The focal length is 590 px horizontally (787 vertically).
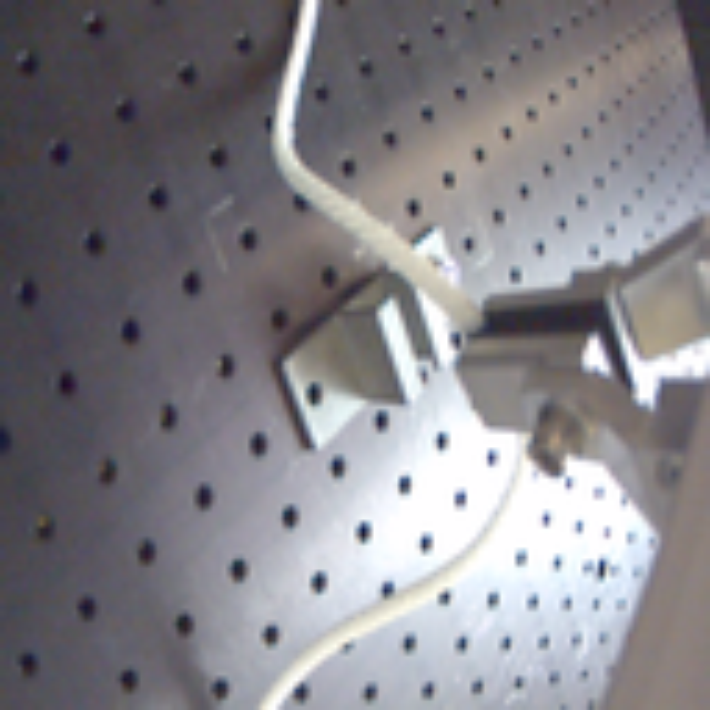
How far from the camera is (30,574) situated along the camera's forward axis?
15.8 cm

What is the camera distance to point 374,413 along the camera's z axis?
0.234 metres

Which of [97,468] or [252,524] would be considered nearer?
[97,468]

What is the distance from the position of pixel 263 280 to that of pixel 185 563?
7.9 centimetres

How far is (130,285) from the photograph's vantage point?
177 mm

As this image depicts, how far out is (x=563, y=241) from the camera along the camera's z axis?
1.011 ft

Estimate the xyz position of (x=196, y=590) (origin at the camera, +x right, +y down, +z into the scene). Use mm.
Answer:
(-57, 60, 191)

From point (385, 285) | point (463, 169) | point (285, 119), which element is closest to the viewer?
point (285, 119)

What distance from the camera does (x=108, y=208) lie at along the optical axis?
6.76 inches

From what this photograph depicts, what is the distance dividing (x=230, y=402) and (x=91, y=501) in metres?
0.054

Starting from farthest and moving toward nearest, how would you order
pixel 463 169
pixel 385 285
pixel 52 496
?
pixel 463 169
pixel 385 285
pixel 52 496

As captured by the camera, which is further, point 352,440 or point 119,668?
point 352,440

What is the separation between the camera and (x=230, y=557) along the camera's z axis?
0.651 feet

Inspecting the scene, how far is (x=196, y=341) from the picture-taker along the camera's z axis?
19.1cm

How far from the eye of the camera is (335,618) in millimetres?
224

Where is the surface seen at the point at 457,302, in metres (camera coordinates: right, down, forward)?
(0.023, -0.010, 0.135)

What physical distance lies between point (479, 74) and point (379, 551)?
0.574 feet

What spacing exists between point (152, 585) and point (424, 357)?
0.391 ft

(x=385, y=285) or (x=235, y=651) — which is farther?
(x=385, y=285)

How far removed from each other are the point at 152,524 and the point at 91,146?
0.094 meters

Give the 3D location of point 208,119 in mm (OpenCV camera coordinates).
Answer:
(-53, -62, 191)

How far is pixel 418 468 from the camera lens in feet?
0.815

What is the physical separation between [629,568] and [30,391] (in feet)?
1.203
